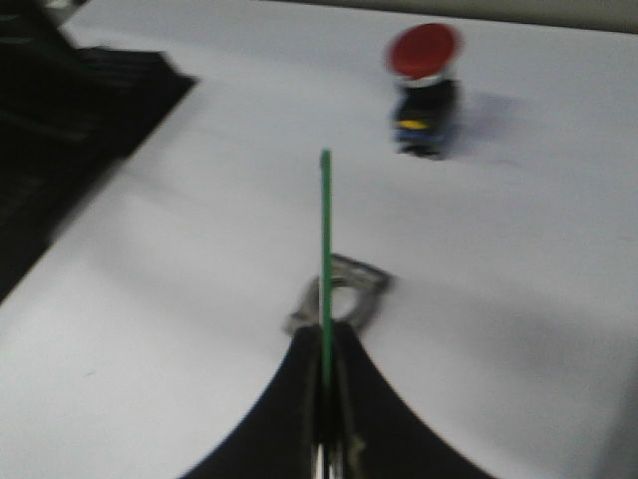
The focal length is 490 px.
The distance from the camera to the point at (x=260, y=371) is 27.7 cm.
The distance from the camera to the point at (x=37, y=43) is 36.8 cm.
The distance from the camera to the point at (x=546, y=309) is 25.2 cm.
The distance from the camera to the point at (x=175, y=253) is 34.3 cm.
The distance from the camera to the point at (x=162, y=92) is 42.6 cm.
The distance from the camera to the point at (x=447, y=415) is 23.8 cm.
